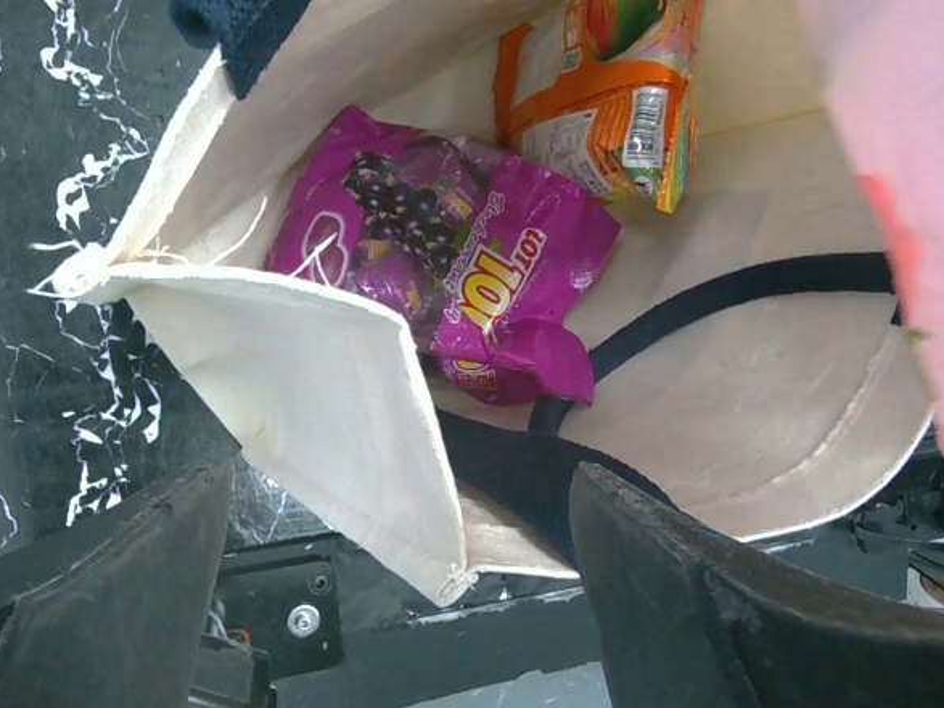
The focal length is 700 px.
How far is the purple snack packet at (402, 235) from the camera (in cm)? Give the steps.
Physical size ≈ 15.6 cm
Endpoints: (293, 188), (570, 309)
Apparent size = √((570 − 293)² + (309 − 188)²) = 302 px
Distance = focal length × physical size ÷ apparent size = 700 × 15.6 ÷ 302 = 36.2 cm
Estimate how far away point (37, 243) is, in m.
0.369
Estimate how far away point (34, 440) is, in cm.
37.6
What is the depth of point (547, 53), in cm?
37.9
